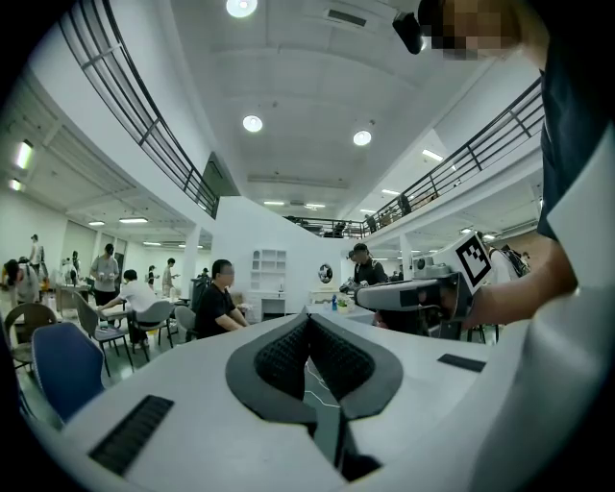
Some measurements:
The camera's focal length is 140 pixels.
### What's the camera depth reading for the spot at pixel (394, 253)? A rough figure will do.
Roughly 23 feet.

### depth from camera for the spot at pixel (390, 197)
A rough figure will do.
Roughly 26 feet.

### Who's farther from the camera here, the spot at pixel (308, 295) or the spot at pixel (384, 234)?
The spot at pixel (384, 234).

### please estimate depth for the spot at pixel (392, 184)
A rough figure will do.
Roughly 22 feet.

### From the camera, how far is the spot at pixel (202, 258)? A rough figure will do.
Roughly 20 feet.

